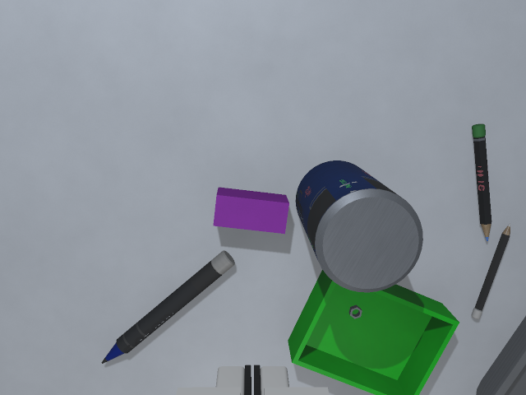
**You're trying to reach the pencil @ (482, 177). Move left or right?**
right

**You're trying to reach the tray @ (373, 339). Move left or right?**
right

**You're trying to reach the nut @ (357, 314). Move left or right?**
right

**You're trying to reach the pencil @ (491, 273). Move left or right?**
right

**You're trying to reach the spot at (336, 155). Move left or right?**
right

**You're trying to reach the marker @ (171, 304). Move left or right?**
left

